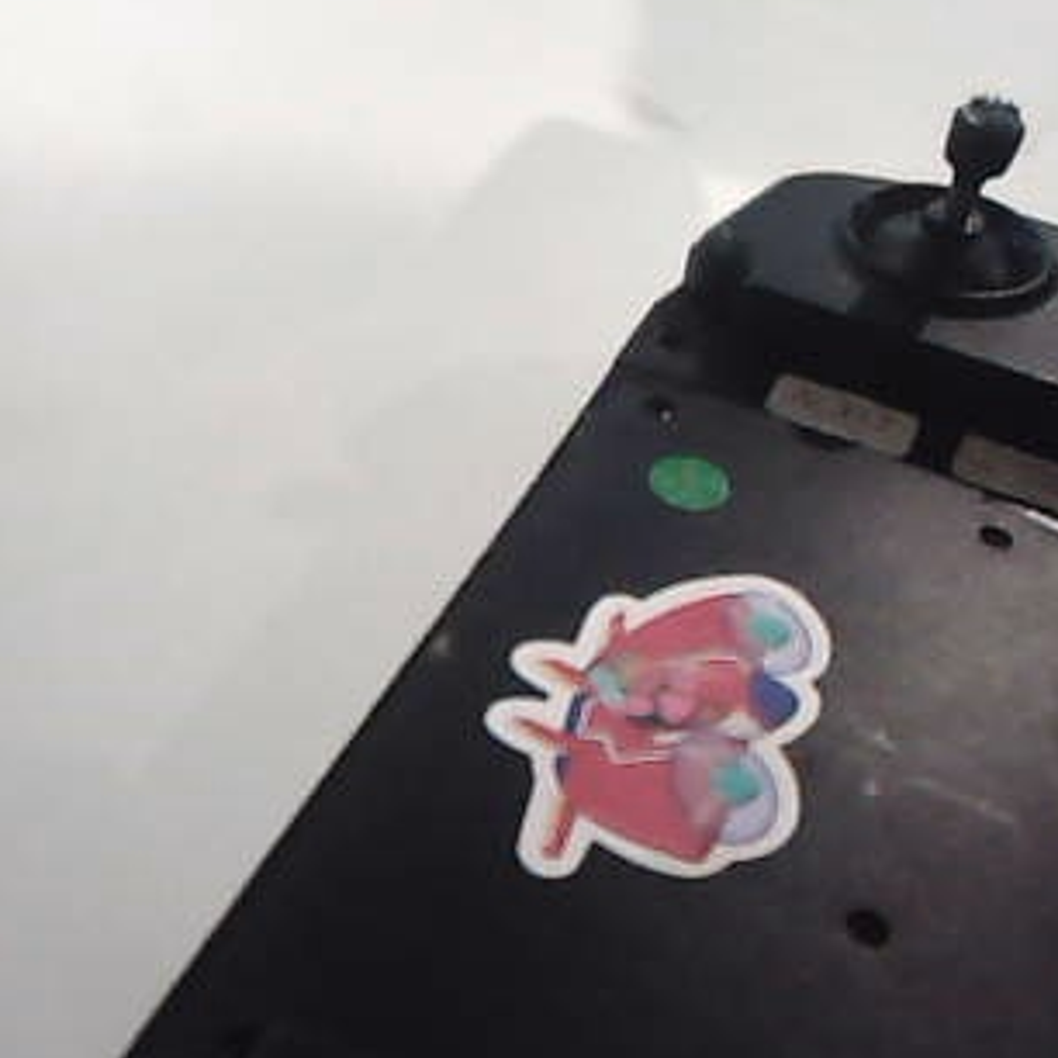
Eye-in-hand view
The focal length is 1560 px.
Q: What's the depth to the twin stick located at x=976, y=157?
A: 210 millimeters
Q: Let me know whether the red sticker located at x=665, y=727 exceeds 70 millimeters in width.
A: no
